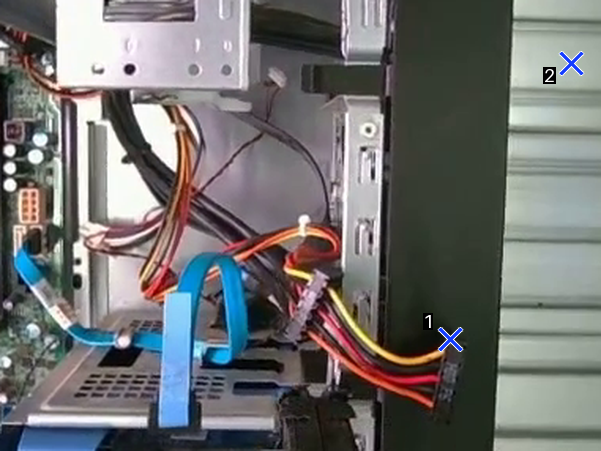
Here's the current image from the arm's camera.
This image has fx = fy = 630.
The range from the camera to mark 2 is 356 millimeters.
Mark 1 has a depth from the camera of 180 millimeters.
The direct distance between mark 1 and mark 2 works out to 244 millimeters.
